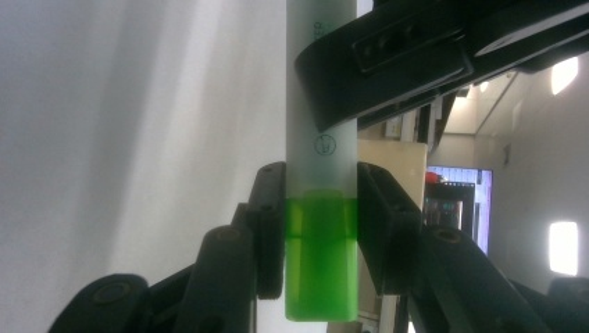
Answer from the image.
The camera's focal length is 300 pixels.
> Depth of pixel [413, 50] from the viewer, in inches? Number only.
2.9
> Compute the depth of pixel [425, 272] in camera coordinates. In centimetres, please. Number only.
6.2
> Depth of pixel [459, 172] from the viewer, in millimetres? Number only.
3320
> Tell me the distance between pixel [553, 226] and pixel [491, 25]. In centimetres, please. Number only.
318.2
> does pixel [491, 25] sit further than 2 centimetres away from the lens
yes
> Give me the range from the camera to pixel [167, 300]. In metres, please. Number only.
0.061
